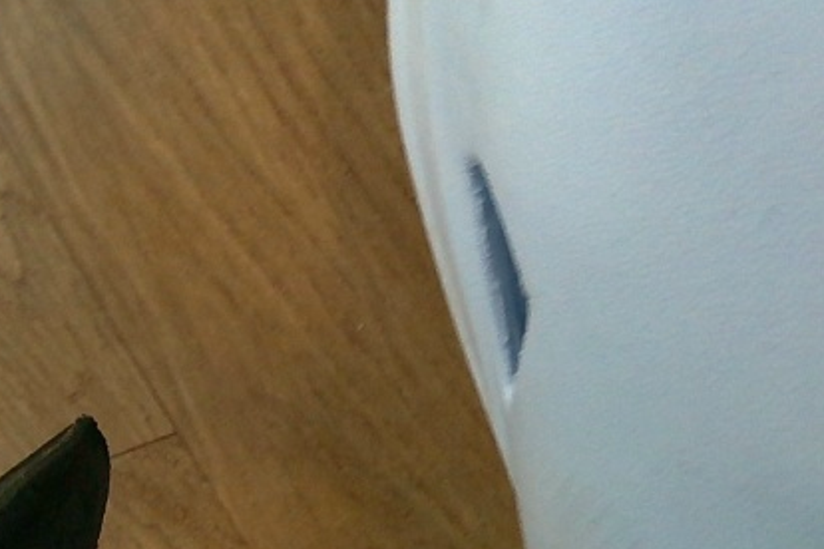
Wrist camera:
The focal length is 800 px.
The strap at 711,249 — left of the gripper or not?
no

